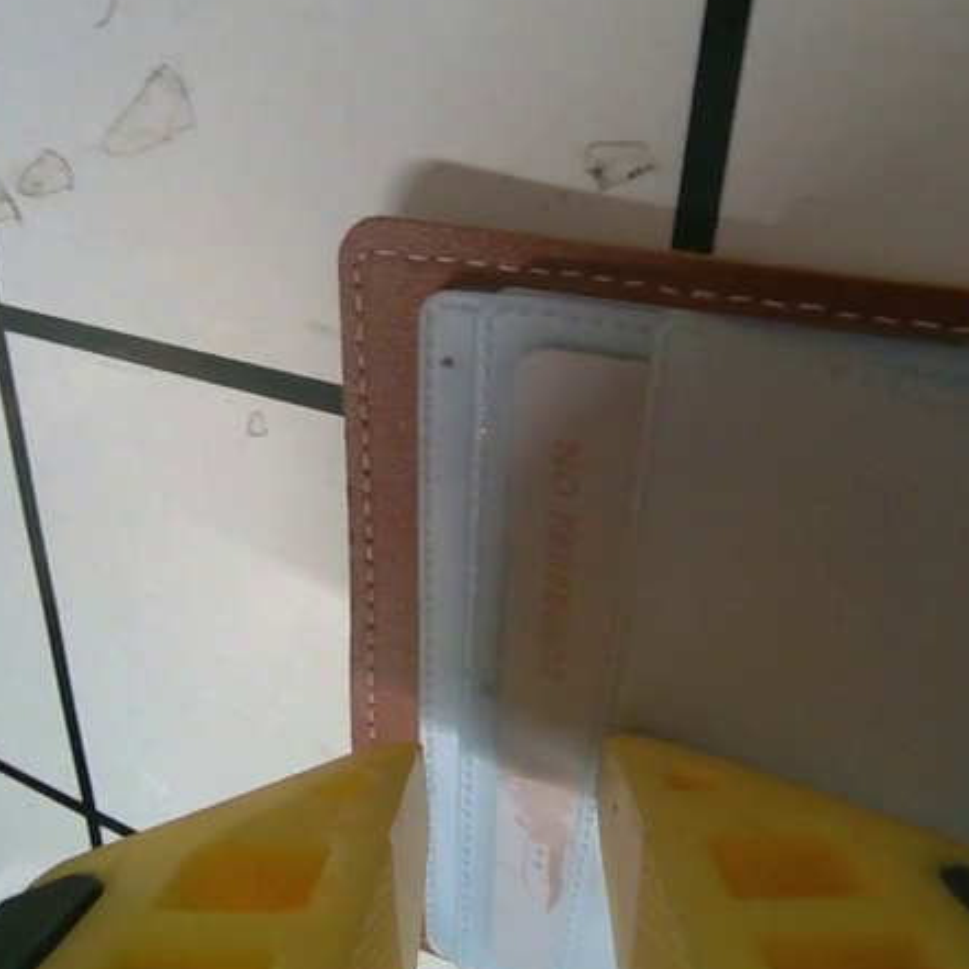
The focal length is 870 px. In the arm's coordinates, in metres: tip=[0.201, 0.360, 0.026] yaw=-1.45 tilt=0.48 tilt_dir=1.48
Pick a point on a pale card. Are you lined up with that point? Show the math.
Pale card: at (563, 567)
Going straight down, the gripper lands at: (532, 762)
Offset right in the image ~ 0.004 m
Offset up in the image ~ 0.026 m
Image right, in the arm's axes = (cos(yaw), sin(yaw)) = (cos(-1.45), sin(-1.45)) = (0.121, -0.993)
Image up, in the arm's axes = (-sin(yaw), cos(yaw)) = (0.993, 0.121)
Move = offset right * image right + offset up * image up = 0.004 * (0.121, -0.993) + 0.026 * (0.993, 0.121) = (0.026, -0.001) m
Goal = tip + move = (0.201, 0.360) + (0.026, -0.001) = (0.227, 0.359) m
Distance to move = sqrt(0.026**2 + (-0.001)**2) = 0.026 m
Lined up (within 0.02 m)? 0.026 >= 0.02, so no
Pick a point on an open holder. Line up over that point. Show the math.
Open holder: at (381, 480)
Going straight down, the gripper lands at: (532, 762)
Offset right in the image ~ -0.018 m
Offset up in the image ~ 0.030 m
Image right, in the arm's axes = (cos(yaw), sin(yaw)) = (cos(-1.45), sin(-1.45)) = (0.121, -0.993)
Image up, in the arm's axes = (-sin(yaw), cos(yaw)) = (0.993, 0.121)
Move = offset right * image right + offset up * image up = -0.018 * (0.121, -0.993) + 0.030 * (0.993, 0.121) = (0.028, 0.022) m
Goal = tip + move = (0.201, 0.360) + (0.028, 0.022) = (0.229, 0.382) m
Distance to move = sqrt(0.028**2 + 0.022**2) = 0.036 m
Already lined up (within 0.02 m)? 0.036 >= 0.02, so no
